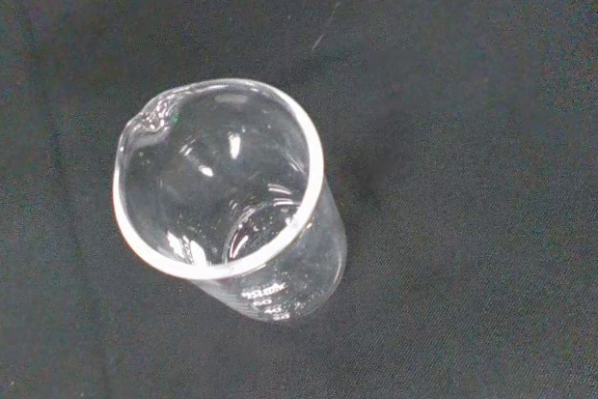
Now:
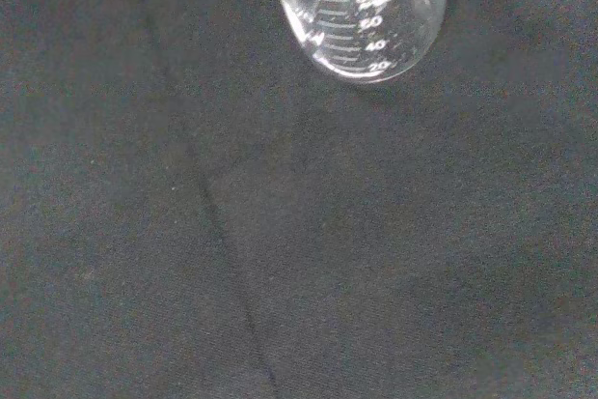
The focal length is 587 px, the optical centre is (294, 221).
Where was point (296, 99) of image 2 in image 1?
[210, 324]
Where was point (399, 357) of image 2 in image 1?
out of view
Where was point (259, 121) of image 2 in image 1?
[174, 345]
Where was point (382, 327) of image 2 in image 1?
out of view
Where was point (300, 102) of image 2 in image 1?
[213, 328]
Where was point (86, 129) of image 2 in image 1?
[8, 343]
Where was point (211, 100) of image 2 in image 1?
[130, 320]
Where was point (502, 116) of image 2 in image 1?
[399, 358]
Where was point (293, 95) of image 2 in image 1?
[207, 320]
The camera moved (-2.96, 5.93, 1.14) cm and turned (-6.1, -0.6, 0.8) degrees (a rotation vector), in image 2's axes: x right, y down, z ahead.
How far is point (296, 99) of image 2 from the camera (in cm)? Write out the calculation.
Match in image 1: (210, 324)
Lens distortion: small
With the camera's turn undone = (210, 324) rotated by (6.1, 0.6, -0.8) degrees = (218, 262)
Disparity in y = 262 - 99 = 163 px
Pixels from centre = 262 - 221 = 41 px
Depth = (focal length * move down - pixels from centre * move ahead) / disparity = (587 * 5.93 - 41 * 1.14) / 163 = (3480.91 - 46.74) / 163 = 3434.17 / 163 = 21.1 cm
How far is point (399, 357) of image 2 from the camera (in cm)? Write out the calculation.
Match in image 1: out of view, so can't triangulate
Depth by eye ≈ 18.4 cm
